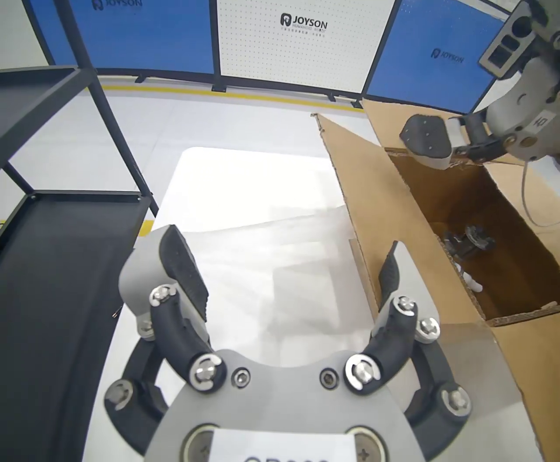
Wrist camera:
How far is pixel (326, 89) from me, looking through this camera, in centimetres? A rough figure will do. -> 211 cm
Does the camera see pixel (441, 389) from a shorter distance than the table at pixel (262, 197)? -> yes
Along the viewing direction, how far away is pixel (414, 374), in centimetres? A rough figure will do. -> 27 cm
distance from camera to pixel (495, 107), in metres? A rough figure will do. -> 0.15 m
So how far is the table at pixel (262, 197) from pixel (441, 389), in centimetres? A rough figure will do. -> 39 cm
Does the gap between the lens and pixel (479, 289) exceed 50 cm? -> no
